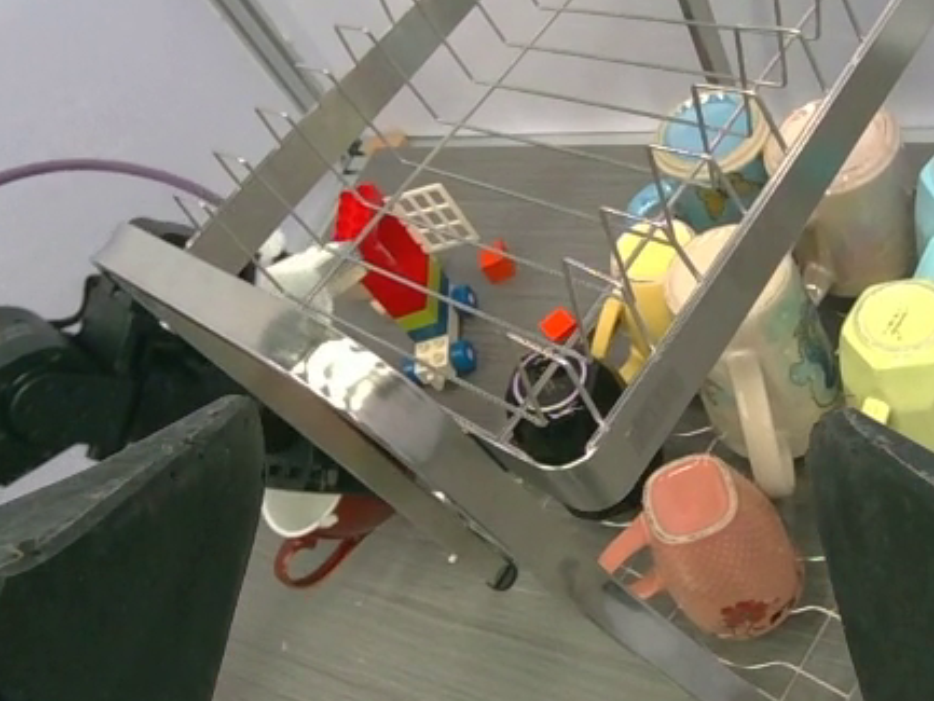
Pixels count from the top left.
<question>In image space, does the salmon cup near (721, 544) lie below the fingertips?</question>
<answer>Yes.</answer>
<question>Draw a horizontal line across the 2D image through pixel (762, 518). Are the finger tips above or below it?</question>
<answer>In the 2D image, the finger tips are above pixel (762, 518).</answer>
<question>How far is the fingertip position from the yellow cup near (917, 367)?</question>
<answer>About 38.7 cm straight-line.</answer>
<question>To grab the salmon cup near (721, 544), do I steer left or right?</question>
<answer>It's right for the salmon cup near (721, 544).</answer>
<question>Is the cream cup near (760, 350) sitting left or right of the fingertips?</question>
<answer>right</answer>
